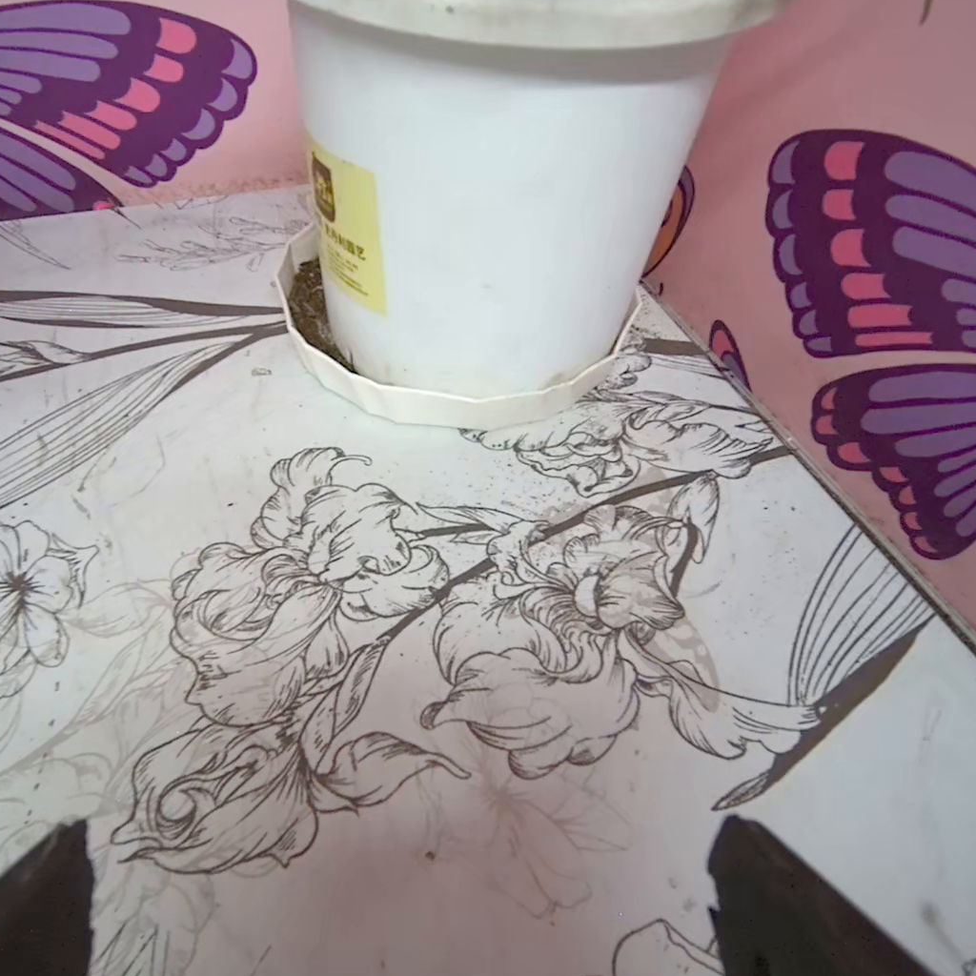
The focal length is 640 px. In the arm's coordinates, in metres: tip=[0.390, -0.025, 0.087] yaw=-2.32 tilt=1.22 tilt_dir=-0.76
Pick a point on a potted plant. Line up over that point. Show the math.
Potted plant: at (505, 65)
Spot straight below the gripper: (397, 969)
Offset right in the picture: about 0.022 m
Offset up in the picture: about 0.152 m
Picture right, in the arm's axes = (cos(yaw), sin(yaw)) = (cos(-2.32), sin(-2.32)) = (-0.681, -0.732)
Picture up, in the arm's axes = (-sin(yaw), cos(yaw)) = (0.732, -0.681)
Move = offset right * picture right + offset up * picture up = 0.022 * (-0.681, -0.732) + 0.152 * (0.732, -0.681) = (0.096, -0.120) m
Target = tip + move = (0.390, -0.025) + (0.096, -0.120) = (0.486, -0.145) m
Length of the move = sqrt(0.096^2 + (-0.120)^2) = 0.154 m
Already lined up (within 0.02 m)? 0.154 >= 0.02, so no
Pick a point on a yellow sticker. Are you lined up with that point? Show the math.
Yellow sticker: at (339, 180)
Spot straight below the gripper: (397, 969)
Offset right in the picture: about -0.023 m
Offset up in the picture: about 0.188 m
Picture right, in the arm's axes = (cos(yaw), sin(yaw)) = (cos(-2.32), sin(-2.32)) = (-0.681, -0.732)
Picture up, in the arm's axes = (-sin(yaw), cos(yaw)) = (0.732, -0.681)
Move = offset right * picture right + offset up * picture up = -0.023 * (-0.681, -0.732) + 0.188 * (0.732, -0.681) = (0.153, -0.111) m
Target = tip + move = (0.390, -0.025) + (0.153, -0.111) = (0.543, -0.136) m
Length of the move = sqrt(0.153^2 + (-0.111)^2) = 0.189 m
Lined up (within 0.02 m)? 0.189 >= 0.02, so no
